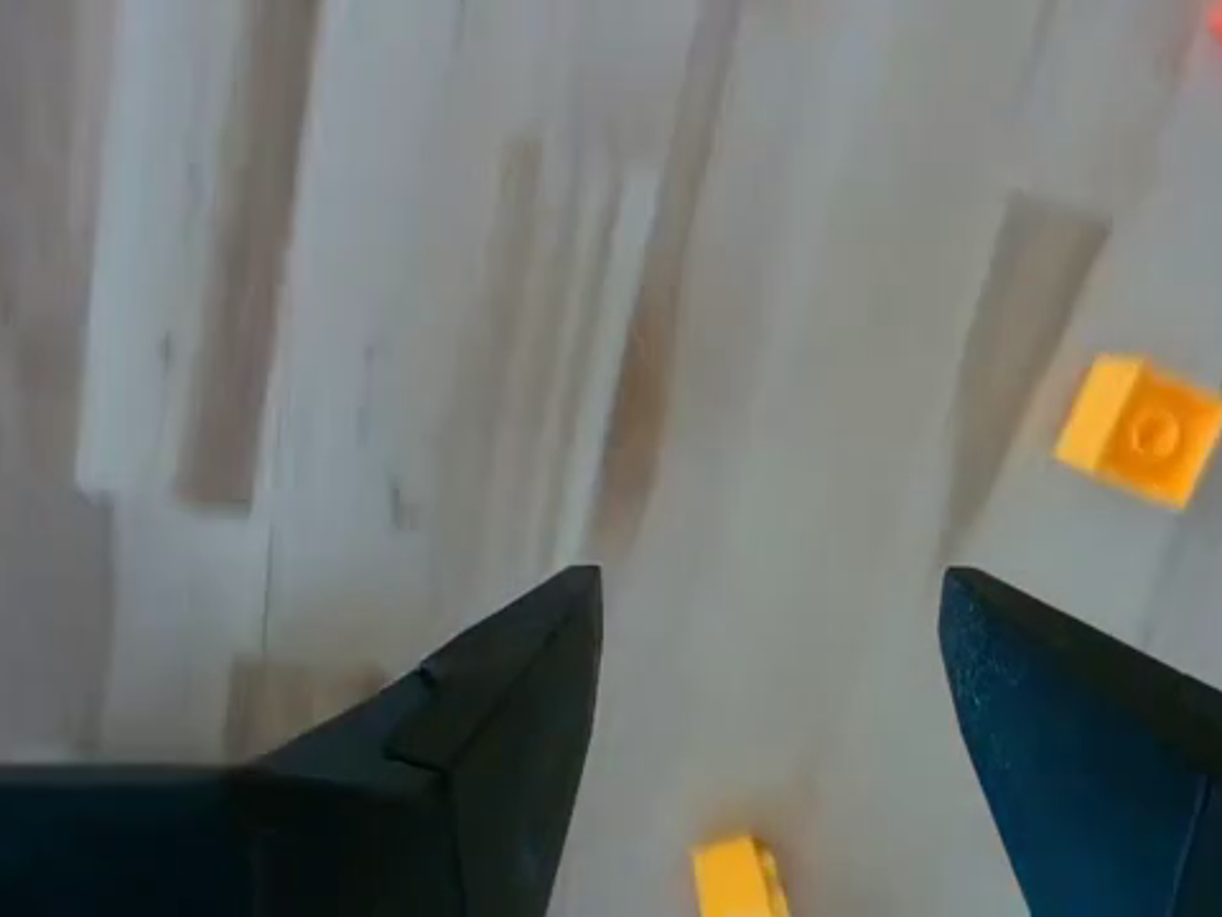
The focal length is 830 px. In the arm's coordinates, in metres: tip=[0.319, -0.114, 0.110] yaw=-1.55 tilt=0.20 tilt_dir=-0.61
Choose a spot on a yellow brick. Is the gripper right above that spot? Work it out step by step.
Yellow brick: at (739, 877)
Spot straight below the gripper: (693, 451)
Error right in the picture ≈ 0.011 m
Error up in the picture ≈ -0.132 m
Picture right, in the arm's axes = (cos(yaw), sin(yaw)) = (cos(-1.55), sin(-1.55)) = (0.021, -1.000)
Picture up, in the arm's axes = (-sin(yaw), cos(yaw)) = (1.000, 0.021)
Move = error right × picture right + error up × picture up = 0.011 × (0.021, -1.000) + (-0.132) × (1.000, 0.021) = (-0.132, -0.014) m
New position = tip + move = (0.319, -0.114) + (-0.132, -0.014) = (0.187, -0.128) m
Distance to move = √((-0.132)² + (-0.014)²) = 0.133 m
Lined up (within 0.02 m)? 0.133 ≥ 0.02, so no
